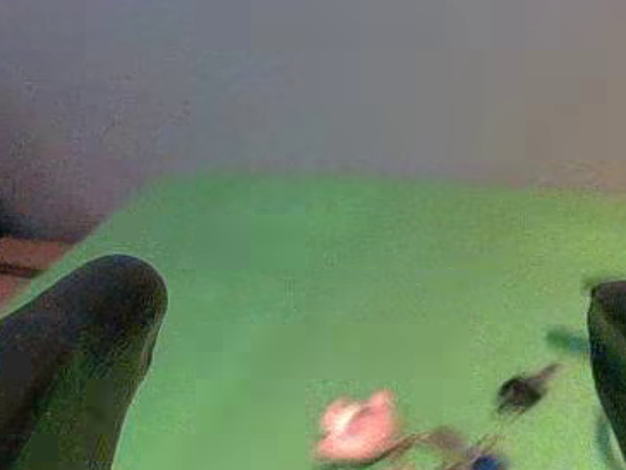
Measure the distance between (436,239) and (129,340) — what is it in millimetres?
433

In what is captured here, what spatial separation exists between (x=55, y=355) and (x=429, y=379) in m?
0.35

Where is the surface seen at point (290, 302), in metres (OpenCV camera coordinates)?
(-0.015, 0.048, 0.490)

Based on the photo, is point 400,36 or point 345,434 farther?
point 400,36

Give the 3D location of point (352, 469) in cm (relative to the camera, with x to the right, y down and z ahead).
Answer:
(2.0, 12.1, 36.3)

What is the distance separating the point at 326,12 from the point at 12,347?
0.47m

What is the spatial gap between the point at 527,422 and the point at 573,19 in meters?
0.24

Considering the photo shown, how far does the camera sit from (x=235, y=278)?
1.738 ft

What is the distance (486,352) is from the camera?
0.41m

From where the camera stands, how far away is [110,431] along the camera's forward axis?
0.284 ft

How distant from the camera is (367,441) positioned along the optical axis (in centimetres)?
35.9

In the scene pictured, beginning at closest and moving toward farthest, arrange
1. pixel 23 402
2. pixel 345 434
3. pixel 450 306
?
pixel 23 402, pixel 345 434, pixel 450 306

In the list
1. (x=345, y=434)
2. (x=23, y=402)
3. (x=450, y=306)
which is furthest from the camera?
(x=450, y=306)

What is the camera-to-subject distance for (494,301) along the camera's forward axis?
0.44 meters

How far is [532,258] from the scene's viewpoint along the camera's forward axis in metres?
0.47

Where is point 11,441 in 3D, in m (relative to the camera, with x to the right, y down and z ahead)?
(-0.027, 0.019, 0.063)

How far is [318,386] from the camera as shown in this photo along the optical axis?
1.366ft

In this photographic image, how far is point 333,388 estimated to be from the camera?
1.354 ft

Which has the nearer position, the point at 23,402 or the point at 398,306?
the point at 23,402

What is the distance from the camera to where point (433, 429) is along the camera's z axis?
374mm

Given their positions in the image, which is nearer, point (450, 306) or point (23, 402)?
point (23, 402)

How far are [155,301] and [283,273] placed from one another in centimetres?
42.0

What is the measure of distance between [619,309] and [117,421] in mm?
67
